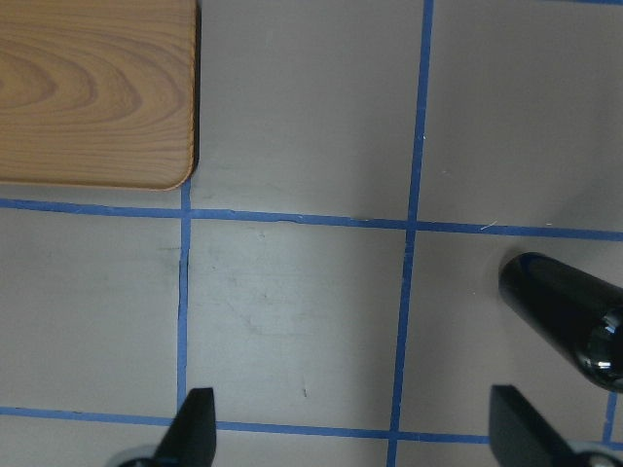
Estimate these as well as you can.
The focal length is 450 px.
depth of the spot at (96,85)
Answer in millimeters. Just the number.
464
From this vantage point, how far off is the spot at (511,320)? Answer in millimeters. Just the number.
491
Depth reading at the spot at (78,174)? Answer in millimeters. Just the number.
475
Does the spot at (152,305) sit beyond the 300 mm mark from the camera?
Yes
how far is the spot at (511,320) from the spot at (372,164) in real life
Answer in millimeters. Just the number.
228
What's the depth to the spot at (98,166)? Answer in millimeters. Just the number.
474
